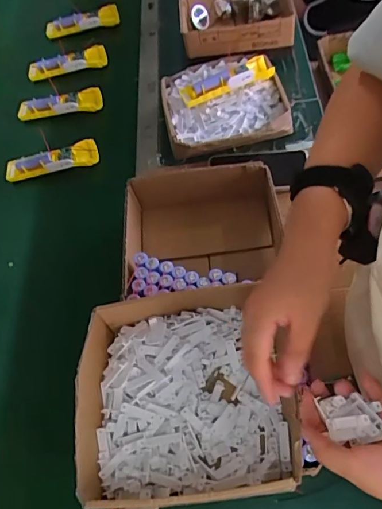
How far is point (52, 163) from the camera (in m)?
0.75
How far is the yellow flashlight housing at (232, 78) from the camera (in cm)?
73.4
